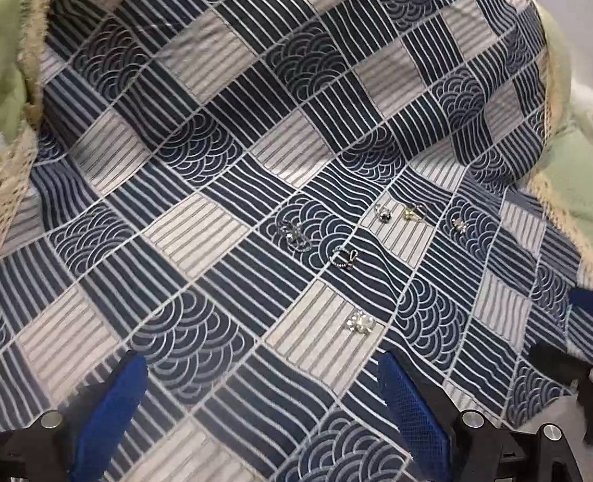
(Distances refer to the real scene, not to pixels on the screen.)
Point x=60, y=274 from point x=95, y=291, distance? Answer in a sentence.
That's roughly 0.043 m.
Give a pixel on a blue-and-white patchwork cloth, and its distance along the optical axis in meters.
x=207, y=182, 0.321 m
